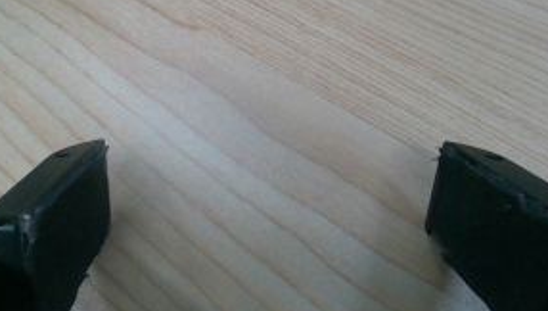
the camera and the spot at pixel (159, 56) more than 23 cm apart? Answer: nope
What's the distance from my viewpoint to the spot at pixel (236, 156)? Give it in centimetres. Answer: Estimated at 14.1 cm.
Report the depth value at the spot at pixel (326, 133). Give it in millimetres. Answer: Approximately 147 mm.
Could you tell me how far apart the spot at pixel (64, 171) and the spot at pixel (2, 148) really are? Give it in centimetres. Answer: Straight line: 8.3 cm.
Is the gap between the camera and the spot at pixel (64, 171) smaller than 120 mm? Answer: yep
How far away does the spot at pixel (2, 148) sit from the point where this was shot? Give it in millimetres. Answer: Somewhere near 137 mm.
